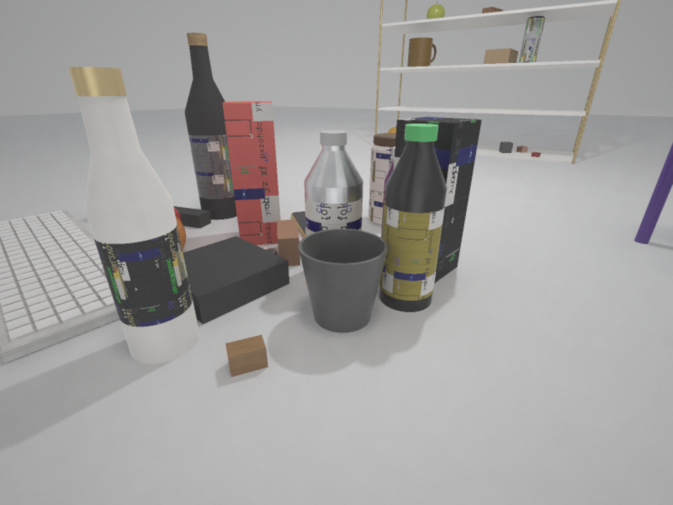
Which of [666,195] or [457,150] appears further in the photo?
[666,195]

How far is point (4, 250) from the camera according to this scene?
1.597 ft

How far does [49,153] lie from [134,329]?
1.487m

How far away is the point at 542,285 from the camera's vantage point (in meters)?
0.426

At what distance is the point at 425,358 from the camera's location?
0.309 meters

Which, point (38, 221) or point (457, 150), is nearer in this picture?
point (457, 150)

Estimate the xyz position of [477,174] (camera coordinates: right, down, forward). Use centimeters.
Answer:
(40.9, -22.6, 100.2)

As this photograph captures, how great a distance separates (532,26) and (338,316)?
1286mm

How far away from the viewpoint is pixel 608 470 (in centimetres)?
21.8

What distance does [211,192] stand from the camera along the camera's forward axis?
0.623 m

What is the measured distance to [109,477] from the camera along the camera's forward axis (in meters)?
0.214

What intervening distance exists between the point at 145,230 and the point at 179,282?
0.056m

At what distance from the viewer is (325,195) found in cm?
37.5

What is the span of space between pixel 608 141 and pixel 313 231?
6.290ft

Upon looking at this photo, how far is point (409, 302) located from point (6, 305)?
418 mm

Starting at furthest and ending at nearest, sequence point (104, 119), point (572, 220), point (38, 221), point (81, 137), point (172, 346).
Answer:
point (81, 137), point (572, 220), point (38, 221), point (172, 346), point (104, 119)

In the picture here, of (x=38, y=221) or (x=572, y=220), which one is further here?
(x=572, y=220)

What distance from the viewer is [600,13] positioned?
43.62 inches

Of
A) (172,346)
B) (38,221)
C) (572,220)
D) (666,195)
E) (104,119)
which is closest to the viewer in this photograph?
(104,119)

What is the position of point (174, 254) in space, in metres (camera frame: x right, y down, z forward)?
(-0.133, 0.002, 0.284)

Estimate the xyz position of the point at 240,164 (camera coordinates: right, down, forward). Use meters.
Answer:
(-0.135, -0.123, 0.484)

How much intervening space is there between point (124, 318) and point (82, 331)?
9.4 centimetres

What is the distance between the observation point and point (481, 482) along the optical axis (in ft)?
0.692
